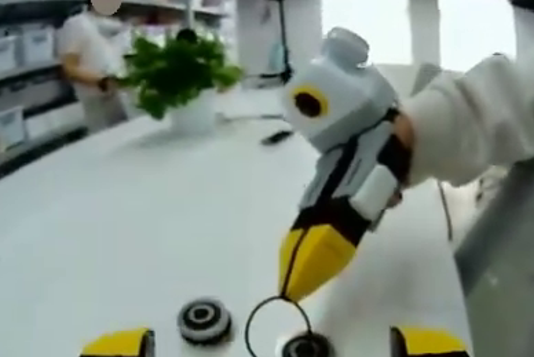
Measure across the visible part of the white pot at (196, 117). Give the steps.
Actual size ≈ 13.3 cm
Opposite edges: (169, 112), (215, 112)
Size in the image = 215 − 169 = 46 px
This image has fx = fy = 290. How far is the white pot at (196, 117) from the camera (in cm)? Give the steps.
Distance from the camera = focal length × actual size ÷ size in the image = 290 × 13.3 ÷ 46 = 83.8 cm
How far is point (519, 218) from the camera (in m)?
0.212
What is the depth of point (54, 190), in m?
0.523
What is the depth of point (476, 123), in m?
0.195
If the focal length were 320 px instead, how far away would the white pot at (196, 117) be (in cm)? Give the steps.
Distance from the camera = focal length × actual size ÷ size in the image = 320 × 13.3 ÷ 46 = 92.5 cm
